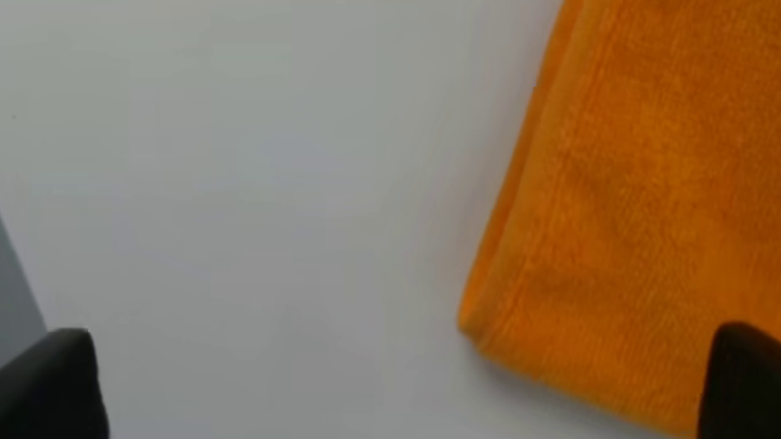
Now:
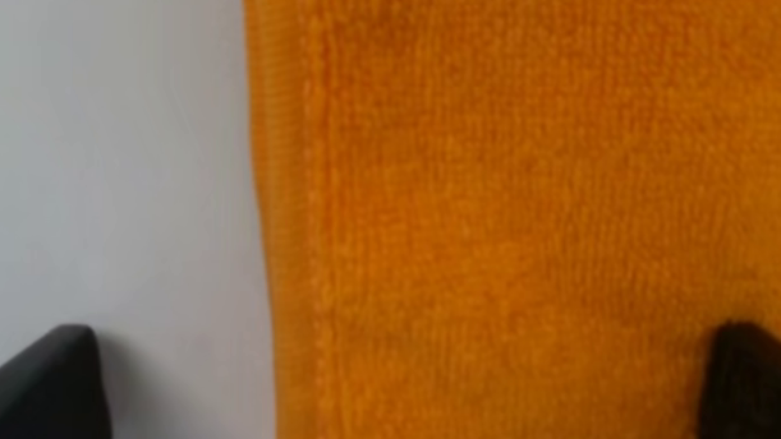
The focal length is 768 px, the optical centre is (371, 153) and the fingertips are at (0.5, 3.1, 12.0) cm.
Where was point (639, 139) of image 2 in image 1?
out of view
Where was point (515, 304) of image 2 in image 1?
[681, 197]
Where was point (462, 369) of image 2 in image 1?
[630, 221]
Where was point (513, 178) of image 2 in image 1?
[709, 116]
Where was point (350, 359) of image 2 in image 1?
[566, 187]
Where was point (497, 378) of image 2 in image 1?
[650, 236]
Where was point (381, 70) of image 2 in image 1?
[652, 18]
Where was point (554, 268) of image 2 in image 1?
[714, 184]
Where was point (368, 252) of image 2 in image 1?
[603, 123]
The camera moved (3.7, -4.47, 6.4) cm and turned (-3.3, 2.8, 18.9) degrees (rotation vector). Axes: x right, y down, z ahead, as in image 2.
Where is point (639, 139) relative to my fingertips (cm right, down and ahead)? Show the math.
In image 1: out of view, so can't triangulate
Estimated depth: about 10.7 cm
Right of the camera = (x - centre x) * depth / focal length = (639 - 371) * 10.7 / 768 = 3.7 cm
Down from the camera = (y - centre y) * depth / focal length = (139 - 153) * 10.7 / 768 = -0.2 cm
From the fingertips = (right, down, depth) - fingertips = (3.7, -0.2, 10.7) - (0.5, 3.1, 12.0) = (3.2, -3.3, -1.3) cm
Between the fingers? no
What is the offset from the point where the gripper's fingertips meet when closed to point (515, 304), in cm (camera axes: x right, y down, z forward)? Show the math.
In image 1: (681, 197)
Lens distortion: small
Corrected for the turn = (681, 197) rotated by (3.3, -2.8, -18.9) degrees = (630, 58)
Disparity in y = 58 - 304 = -246 px
Pixels from centre = 58 - 153 = -95 px
Depth = (focal length * move down - pixels from centre * move ahead) / disparity = (768 * (-4.47) - (-95) * 6.4) / (-246) = (-3432.96 - (-608)) / (-246) = -2824.96 / (-246) = 11.5 cm
Right of the camera = (x - centre x) * depth / focal length = (515 - 371) * 11.5 / 768 = 2.2 cm
Down from the camera = (y - centre y) * depth / focal length = (304 - 153) * 11.5 / 768 = 2.3 cm
From the fingertips = (right, down, depth) - fingertips = (2.2, 2.3, 11.5) - (0.5, 3.1, 12.0) = (1.7, -0.8, -0.5) cm
Between the fingers? yes
